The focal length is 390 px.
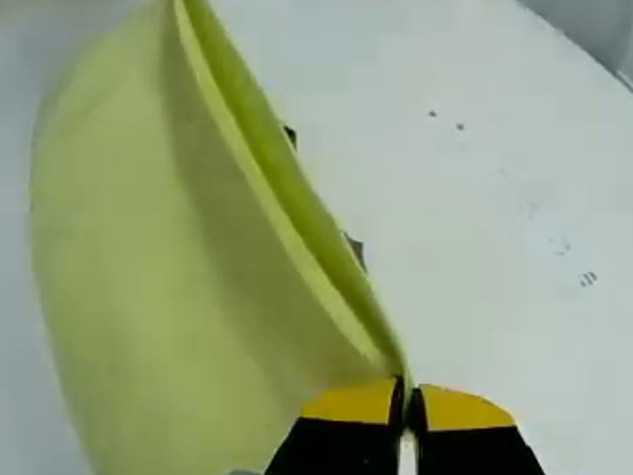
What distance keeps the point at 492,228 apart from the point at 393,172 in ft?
0.317

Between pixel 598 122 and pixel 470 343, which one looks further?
pixel 598 122

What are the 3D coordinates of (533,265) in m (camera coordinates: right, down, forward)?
(0.177, 0.026, 0.290)

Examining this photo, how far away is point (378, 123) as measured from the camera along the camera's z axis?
0.358 m

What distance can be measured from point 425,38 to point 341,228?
36.5cm

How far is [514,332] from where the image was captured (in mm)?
253

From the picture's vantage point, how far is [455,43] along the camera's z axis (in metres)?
0.500

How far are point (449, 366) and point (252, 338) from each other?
125mm

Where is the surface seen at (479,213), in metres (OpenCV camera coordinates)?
(0.138, -0.019, 0.314)

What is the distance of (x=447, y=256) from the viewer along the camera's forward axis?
284 millimetres

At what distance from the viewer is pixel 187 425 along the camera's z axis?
18.4 centimetres

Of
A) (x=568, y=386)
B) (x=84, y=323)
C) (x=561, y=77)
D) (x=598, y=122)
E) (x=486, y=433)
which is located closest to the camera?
(x=486, y=433)

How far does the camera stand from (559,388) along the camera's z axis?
23.0 cm

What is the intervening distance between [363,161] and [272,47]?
0.633 ft

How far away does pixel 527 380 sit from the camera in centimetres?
23.2

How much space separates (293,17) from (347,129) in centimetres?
22.6

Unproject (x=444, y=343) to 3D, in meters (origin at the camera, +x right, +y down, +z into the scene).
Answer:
(0.081, 0.071, 0.243)

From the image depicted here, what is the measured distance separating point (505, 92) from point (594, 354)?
1.163ft

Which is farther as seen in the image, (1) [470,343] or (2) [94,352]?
(1) [470,343]

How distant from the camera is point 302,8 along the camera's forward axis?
0.479 metres

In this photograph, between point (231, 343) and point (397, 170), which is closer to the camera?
point (231, 343)

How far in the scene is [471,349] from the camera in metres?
0.243

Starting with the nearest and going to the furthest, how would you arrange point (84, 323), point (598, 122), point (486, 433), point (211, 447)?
point (486, 433), point (211, 447), point (84, 323), point (598, 122)
